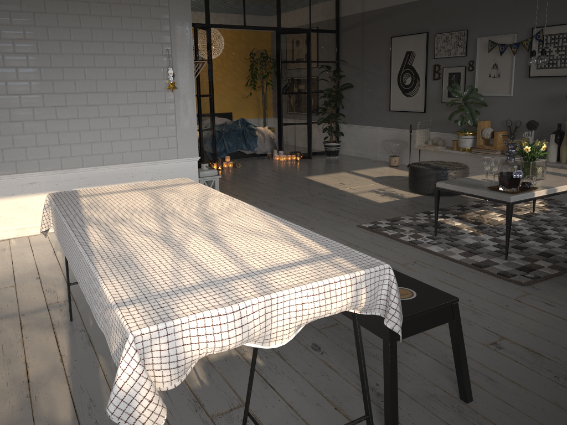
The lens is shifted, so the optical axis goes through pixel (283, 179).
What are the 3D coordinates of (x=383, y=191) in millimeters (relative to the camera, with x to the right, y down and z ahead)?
(1270, 162, 6225)

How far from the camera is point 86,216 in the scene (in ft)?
7.22

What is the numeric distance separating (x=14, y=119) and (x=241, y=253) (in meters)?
3.67

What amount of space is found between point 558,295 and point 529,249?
0.86 m

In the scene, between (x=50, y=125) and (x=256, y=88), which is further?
(x=256, y=88)

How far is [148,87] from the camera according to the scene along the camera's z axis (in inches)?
196

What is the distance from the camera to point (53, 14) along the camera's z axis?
4460 mm

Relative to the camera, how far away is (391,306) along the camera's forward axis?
151 centimetres

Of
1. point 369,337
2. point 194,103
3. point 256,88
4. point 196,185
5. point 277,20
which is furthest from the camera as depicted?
point 256,88

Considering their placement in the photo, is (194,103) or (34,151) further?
(194,103)

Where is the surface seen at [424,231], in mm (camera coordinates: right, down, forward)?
(1282, 476, 4439)

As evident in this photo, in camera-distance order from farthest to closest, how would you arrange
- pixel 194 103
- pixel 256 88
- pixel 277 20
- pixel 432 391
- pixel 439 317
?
pixel 256 88 > pixel 277 20 > pixel 194 103 > pixel 432 391 > pixel 439 317

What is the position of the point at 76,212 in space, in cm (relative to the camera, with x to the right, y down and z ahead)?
(-97, 15, 228)

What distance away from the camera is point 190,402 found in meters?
2.13

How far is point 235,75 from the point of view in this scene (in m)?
11.3

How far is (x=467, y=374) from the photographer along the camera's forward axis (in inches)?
81.9

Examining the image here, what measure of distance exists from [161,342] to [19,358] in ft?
5.81

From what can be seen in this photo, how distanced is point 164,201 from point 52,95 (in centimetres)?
275

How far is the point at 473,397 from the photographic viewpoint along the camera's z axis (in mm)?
2120

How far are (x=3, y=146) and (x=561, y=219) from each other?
5.27 metres

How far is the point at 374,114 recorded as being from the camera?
8.85 m

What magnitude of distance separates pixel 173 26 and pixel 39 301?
9.94 ft
